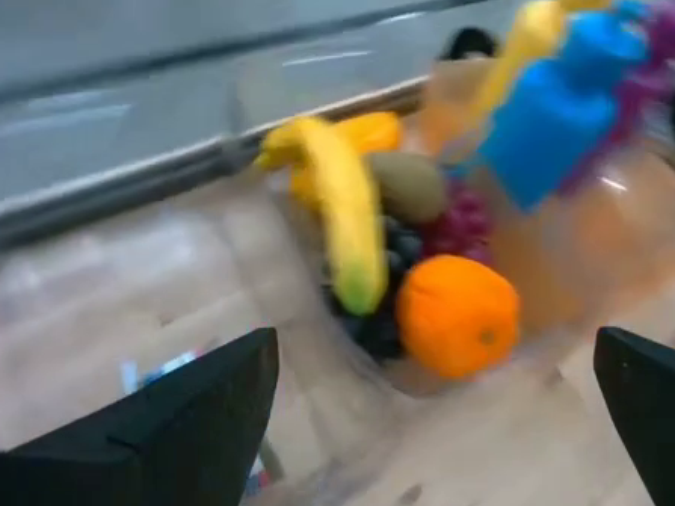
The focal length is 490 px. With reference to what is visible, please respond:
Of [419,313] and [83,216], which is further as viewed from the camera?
[83,216]

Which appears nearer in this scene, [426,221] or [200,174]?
[426,221]

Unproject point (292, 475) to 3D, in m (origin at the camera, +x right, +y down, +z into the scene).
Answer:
(-0.026, 0.132, 0.293)

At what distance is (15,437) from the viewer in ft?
0.952

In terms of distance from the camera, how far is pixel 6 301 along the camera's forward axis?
320 millimetres

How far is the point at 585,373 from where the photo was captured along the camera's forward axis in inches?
14.28

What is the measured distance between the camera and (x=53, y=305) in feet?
1.086

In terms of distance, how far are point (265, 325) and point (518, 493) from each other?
20.4 cm

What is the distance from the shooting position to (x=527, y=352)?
1.200 ft

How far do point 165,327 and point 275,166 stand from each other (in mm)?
142

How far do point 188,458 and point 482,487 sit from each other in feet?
0.951

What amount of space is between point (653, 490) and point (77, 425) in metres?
0.094

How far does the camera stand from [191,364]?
0.286 feet

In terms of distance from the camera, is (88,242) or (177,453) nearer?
(177,453)

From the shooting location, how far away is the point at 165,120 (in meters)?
0.409

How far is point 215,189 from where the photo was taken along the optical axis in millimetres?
400

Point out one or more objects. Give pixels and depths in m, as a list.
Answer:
- brownish kiwi [406, 185]: 0.330 m

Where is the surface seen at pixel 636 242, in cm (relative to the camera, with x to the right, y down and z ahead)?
(29.0, -1.0, 44.3)
